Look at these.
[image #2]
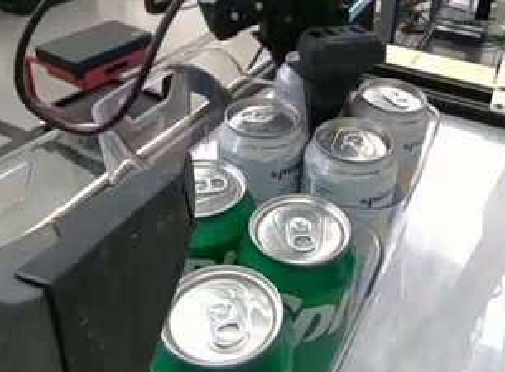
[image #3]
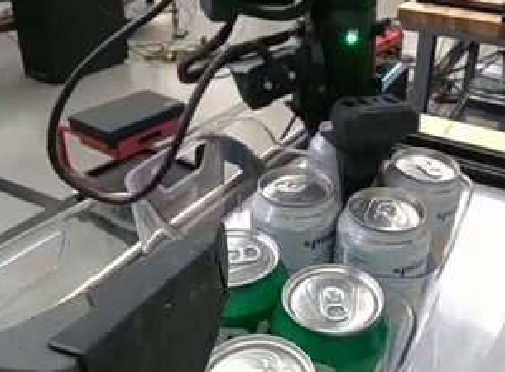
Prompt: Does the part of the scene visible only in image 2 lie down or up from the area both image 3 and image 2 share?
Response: Down

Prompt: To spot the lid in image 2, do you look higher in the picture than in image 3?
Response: Yes

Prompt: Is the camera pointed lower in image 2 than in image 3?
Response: Yes

